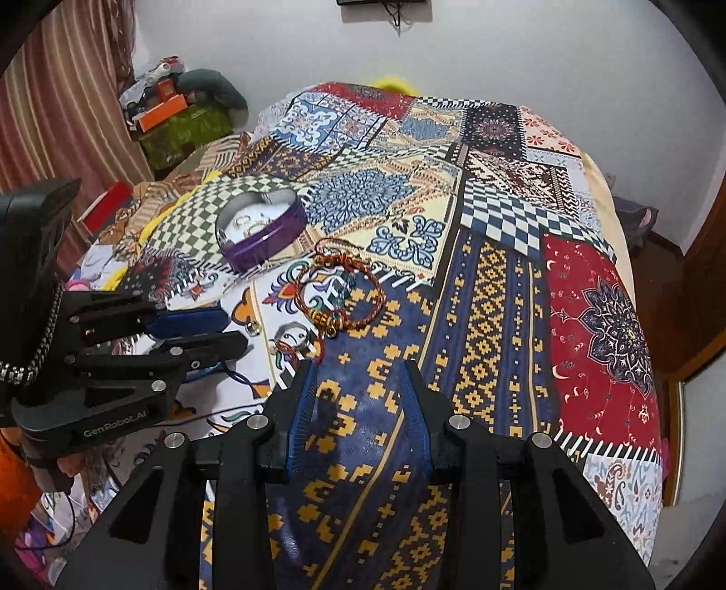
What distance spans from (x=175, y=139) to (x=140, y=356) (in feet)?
5.339

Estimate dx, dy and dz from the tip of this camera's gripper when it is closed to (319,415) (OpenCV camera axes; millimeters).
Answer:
(-19, 22, 4)

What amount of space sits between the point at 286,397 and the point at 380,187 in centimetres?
26.6

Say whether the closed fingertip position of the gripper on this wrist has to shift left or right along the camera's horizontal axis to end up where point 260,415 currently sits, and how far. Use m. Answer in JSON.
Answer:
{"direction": "left", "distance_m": 0.030}

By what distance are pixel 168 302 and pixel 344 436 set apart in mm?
237

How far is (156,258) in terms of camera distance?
32.2 cm

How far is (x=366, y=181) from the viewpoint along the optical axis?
0.319 metres

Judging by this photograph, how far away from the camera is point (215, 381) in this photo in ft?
0.497

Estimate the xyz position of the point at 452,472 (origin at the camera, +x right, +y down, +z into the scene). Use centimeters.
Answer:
(2.8, 4.9, 6.5)

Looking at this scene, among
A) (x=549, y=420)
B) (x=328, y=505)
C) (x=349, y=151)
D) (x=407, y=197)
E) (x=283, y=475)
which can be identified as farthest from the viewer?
(x=349, y=151)

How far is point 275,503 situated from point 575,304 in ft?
0.800

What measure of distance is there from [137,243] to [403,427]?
0.819 meters

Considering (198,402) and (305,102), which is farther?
(305,102)

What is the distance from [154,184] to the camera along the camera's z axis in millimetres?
788

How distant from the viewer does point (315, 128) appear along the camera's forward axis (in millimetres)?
495

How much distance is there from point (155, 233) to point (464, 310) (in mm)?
432

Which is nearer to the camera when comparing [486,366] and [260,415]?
[260,415]

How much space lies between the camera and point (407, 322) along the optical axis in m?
0.171

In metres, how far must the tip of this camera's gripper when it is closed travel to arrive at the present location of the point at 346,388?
0.017

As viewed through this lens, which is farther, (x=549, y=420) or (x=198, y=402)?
(x=198, y=402)

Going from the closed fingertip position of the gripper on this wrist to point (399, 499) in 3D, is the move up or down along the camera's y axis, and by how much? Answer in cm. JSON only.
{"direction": "down", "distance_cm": 4.4}

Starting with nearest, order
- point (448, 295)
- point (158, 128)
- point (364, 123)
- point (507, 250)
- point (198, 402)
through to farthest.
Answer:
1. point (198, 402)
2. point (448, 295)
3. point (507, 250)
4. point (364, 123)
5. point (158, 128)

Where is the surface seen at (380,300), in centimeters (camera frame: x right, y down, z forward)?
(1.7, 0.0, 18.3)

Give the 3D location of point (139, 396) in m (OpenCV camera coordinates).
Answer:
(-0.088, 0.040, 0.085)

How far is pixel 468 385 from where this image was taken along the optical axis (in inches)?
5.60

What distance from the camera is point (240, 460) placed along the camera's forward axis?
6.1 cm

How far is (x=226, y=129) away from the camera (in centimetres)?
141.4
